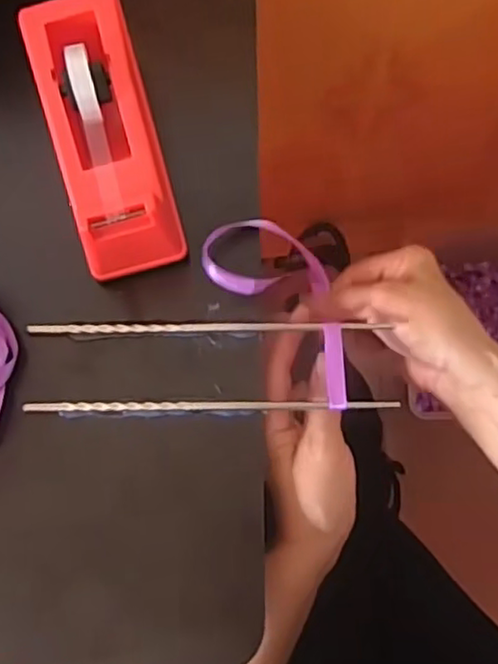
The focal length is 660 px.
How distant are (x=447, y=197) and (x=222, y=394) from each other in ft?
2.342

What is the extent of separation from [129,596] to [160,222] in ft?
0.692

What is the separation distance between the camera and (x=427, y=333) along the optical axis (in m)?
0.400

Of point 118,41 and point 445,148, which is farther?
point 445,148

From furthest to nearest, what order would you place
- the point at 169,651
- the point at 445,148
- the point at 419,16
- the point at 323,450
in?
the point at 445,148 > the point at 419,16 > the point at 323,450 > the point at 169,651

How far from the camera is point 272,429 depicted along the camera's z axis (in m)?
0.408

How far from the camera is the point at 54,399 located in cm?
39.7

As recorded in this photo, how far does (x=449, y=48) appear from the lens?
0.698 meters

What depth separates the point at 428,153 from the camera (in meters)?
0.924

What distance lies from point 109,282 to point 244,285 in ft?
0.286

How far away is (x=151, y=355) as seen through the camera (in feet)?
1.313

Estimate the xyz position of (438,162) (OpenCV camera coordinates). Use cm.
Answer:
(25.6, -22.8, 93.9)

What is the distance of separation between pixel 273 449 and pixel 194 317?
9.4 centimetres

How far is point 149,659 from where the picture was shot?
349 mm

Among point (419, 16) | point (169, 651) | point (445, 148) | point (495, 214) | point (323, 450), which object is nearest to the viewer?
point (169, 651)

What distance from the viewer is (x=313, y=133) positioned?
0.853 meters

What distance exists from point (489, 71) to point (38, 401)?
61.9cm

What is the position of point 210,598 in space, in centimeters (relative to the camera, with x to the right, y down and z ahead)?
(-2.2, 15.1, 36.3)

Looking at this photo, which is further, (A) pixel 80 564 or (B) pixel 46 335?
(B) pixel 46 335

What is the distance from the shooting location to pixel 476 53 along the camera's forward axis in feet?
2.359

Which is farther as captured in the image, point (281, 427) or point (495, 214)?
point (495, 214)

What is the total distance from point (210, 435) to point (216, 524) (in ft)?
0.169

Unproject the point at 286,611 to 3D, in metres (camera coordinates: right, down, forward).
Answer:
(0.023, 0.174, 0.401)
